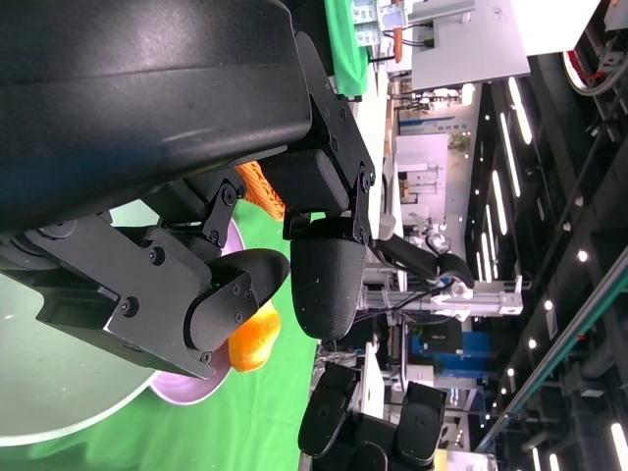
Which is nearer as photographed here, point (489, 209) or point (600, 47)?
point (600, 47)

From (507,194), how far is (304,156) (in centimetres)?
614.5

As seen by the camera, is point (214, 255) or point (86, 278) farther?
point (214, 255)

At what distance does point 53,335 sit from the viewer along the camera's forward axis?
0.241 meters

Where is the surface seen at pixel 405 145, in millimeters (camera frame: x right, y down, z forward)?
(1154, -1230, 5196)

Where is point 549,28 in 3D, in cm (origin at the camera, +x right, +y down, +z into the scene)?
(122.4, -110.8, 201.9)

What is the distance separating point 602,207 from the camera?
13.675ft

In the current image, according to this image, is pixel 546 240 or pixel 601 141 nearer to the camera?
pixel 601 141

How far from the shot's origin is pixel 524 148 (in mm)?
5327

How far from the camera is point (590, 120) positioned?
4.602 m

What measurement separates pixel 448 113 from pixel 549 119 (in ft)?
4.460

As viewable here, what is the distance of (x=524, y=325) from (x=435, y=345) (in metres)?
3.152

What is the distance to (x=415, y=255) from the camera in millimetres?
2088

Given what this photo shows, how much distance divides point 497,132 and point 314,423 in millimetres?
5989

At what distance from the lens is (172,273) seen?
0.089 metres

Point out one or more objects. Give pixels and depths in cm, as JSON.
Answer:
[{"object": "bread", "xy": [257, 339], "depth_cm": 36.2}]

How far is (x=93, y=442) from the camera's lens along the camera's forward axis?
277 mm

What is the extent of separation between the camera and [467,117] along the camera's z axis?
4.957 metres
